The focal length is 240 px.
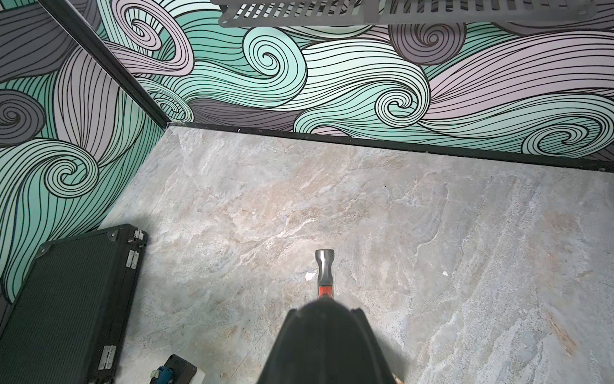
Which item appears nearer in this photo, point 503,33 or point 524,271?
point 503,33

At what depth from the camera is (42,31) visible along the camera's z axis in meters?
0.538

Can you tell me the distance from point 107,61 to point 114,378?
0.668m

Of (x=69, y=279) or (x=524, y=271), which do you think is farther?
(x=69, y=279)

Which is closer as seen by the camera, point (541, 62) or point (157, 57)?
point (541, 62)

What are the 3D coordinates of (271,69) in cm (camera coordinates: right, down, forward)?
(-7.7, -25.8, 53.9)

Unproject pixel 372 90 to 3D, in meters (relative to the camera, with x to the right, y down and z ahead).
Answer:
(0.144, -0.204, 0.506)

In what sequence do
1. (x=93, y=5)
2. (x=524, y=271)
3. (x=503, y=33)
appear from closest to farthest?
(x=503, y=33), (x=524, y=271), (x=93, y=5)

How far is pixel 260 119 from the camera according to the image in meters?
0.682

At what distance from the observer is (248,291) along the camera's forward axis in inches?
18.86

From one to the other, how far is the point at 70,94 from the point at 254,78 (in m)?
0.436

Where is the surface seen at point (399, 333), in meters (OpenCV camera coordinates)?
(0.155, 0.219, 0.396)

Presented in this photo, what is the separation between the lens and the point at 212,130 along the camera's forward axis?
28.76 inches

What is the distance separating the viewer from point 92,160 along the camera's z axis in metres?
0.658

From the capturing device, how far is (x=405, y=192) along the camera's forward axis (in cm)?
51.4

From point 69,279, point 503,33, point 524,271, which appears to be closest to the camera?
point 503,33

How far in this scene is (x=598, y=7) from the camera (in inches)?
11.59

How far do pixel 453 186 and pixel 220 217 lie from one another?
1.720 feet

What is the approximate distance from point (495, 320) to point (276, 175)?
50.4 cm

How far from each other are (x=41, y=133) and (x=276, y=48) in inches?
21.65

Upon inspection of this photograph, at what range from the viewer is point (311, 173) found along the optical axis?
585mm

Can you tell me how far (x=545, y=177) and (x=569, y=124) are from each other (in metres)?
0.102

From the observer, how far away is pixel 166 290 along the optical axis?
51.4 centimetres
